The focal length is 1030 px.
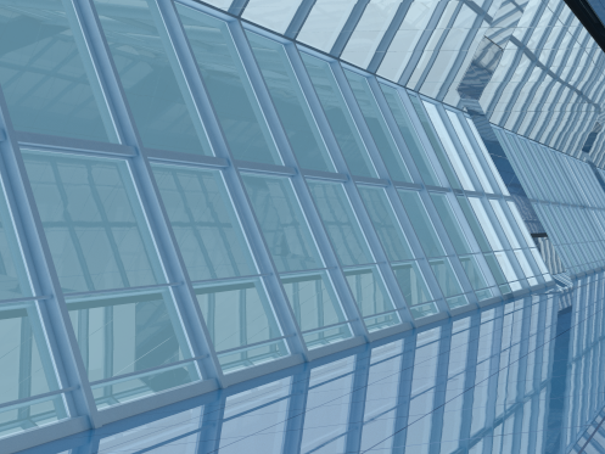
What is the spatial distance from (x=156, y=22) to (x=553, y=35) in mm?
27934

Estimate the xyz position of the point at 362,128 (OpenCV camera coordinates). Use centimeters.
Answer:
(101, -165, 1802)

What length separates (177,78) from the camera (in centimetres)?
3878

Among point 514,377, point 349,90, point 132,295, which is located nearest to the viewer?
point 514,377

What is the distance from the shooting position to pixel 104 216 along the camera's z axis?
3941 centimetres

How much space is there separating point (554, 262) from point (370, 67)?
626 centimetres

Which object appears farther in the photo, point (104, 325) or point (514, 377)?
point (104, 325)

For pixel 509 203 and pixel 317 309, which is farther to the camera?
pixel 317 309

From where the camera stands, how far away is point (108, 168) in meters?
39.7

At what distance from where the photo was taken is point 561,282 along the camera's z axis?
2187cm

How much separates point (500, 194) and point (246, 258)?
46.5 feet

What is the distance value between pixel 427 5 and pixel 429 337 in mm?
3956

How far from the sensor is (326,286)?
3245 cm

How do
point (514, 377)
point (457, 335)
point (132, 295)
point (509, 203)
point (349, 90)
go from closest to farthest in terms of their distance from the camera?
1. point (514, 377)
2. point (457, 335)
3. point (349, 90)
4. point (509, 203)
5. point (132, 295)

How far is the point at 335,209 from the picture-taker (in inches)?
1314

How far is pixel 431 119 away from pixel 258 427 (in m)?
16.3

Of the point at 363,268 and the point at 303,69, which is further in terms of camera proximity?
the point at 363,268

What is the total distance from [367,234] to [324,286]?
1669 cm

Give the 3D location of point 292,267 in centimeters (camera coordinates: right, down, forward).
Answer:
(-28, 110, 3320)

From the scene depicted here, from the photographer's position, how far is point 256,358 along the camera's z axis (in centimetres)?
3399

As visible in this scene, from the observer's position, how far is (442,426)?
5.23 m

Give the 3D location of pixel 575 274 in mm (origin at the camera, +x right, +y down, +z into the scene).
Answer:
(7706, 1298, 30386)

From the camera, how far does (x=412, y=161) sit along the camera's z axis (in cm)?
1975
